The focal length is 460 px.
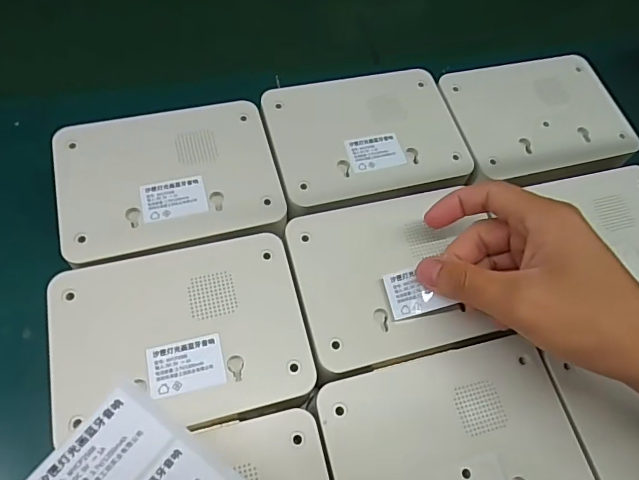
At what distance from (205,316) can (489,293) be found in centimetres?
15.9

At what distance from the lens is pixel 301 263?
292 mm

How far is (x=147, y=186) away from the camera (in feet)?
0.99

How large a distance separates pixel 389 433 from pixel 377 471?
0.02 meters

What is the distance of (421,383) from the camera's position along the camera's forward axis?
268 millimetres

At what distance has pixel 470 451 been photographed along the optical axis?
254mm

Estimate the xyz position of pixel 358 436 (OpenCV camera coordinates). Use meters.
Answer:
(0.022, 0.108, 0.254)

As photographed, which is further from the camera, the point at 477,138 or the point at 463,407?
the point at 477,138

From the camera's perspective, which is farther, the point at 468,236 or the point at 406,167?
the point at 406,167

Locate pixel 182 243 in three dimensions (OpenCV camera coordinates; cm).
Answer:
(-8.5, 0.2, 28.9)

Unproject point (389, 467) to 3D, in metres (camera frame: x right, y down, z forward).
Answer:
(0.037, 0.122, 0.249)

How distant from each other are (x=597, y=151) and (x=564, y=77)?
0.07 meters

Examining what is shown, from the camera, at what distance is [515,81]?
1.220ft

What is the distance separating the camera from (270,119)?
336mm

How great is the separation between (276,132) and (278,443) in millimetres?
205

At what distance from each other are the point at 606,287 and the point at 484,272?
56mm

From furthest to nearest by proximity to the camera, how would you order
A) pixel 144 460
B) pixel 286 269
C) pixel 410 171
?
pixel 410 171 → pixel 286 269 → pixel 144 460

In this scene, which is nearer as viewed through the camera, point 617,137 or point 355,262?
point 355,262

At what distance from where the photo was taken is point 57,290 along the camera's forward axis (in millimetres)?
267

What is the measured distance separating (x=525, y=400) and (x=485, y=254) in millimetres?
87

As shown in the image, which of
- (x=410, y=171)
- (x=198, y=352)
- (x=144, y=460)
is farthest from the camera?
(x=410, y=171)

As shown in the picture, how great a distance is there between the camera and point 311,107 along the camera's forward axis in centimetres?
34.6

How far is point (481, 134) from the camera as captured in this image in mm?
350
